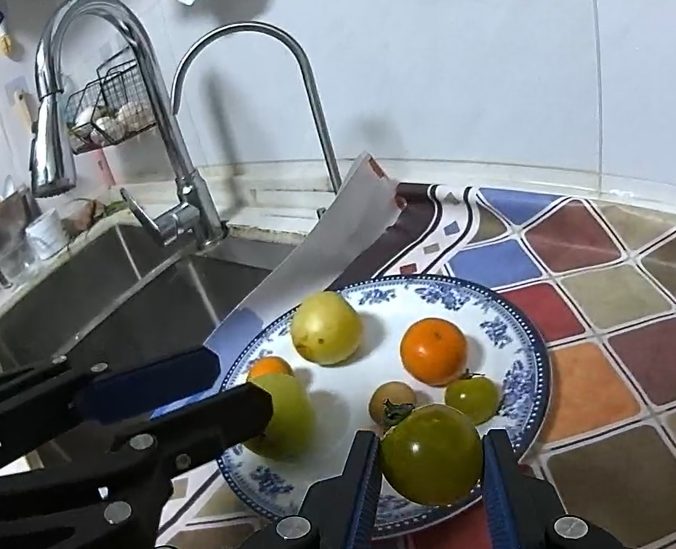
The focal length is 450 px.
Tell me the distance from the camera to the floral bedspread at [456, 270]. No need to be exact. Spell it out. not visible
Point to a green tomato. [432, 454]
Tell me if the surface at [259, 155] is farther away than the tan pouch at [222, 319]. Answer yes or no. tan pouch not found
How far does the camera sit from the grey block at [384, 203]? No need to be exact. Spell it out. not in this picture
